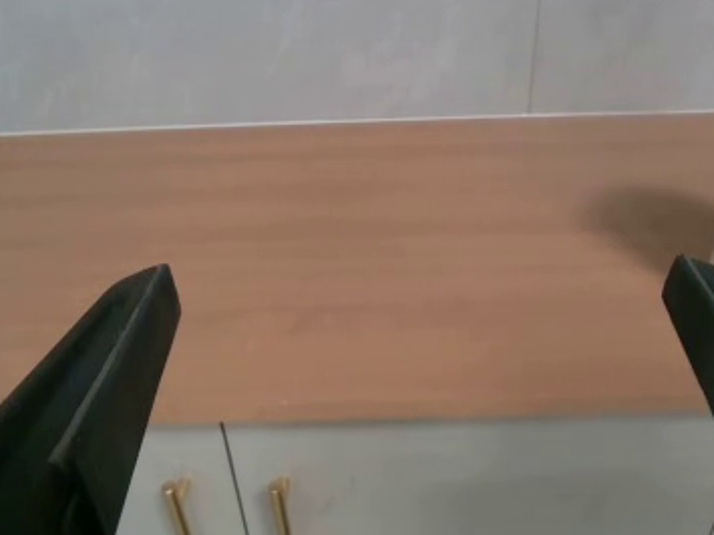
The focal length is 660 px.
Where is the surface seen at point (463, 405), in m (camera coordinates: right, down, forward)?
(0.073, 0.095, 0.444)

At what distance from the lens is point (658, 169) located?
30.80 inches

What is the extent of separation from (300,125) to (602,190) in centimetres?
43.3

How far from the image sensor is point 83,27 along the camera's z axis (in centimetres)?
89.2

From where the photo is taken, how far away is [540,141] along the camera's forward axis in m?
0.877

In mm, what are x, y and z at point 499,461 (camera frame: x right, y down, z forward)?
(107, 146, 480)

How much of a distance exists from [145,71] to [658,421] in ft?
2.583

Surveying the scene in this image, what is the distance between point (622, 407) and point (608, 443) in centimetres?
4.2

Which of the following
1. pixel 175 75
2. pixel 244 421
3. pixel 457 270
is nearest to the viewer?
pixel 244 421

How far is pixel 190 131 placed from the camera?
95.0cm

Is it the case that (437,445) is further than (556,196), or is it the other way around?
(556,196)

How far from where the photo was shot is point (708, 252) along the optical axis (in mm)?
601

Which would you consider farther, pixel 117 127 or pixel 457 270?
pixel 117 127

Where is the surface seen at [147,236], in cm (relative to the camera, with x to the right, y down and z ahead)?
(-21.3, -3.1, 67.2)

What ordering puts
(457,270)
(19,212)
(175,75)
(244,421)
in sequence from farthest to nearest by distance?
1. (175,75)
2. (19,212)
3. (457,270)
4. (244,421)

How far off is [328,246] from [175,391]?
231 mm

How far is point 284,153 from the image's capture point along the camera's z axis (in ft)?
2.824

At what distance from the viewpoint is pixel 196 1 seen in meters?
0.879

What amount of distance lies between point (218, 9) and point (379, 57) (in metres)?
0.221

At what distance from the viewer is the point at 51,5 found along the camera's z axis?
877 mm

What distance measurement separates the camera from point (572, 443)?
1.533 ft

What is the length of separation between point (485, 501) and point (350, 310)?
0.623ft

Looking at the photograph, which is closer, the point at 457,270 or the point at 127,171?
the point at 457,270
